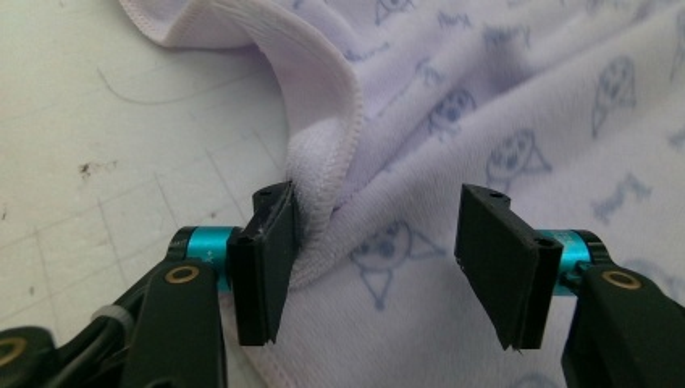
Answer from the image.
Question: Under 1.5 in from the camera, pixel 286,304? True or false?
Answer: false

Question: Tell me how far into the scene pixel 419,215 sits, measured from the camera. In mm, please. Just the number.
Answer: 105

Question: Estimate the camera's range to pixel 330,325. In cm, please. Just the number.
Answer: 9

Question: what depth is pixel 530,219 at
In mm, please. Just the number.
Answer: 110

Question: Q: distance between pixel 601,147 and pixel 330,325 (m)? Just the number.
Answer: 0.13

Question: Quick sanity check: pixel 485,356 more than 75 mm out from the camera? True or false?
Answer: true

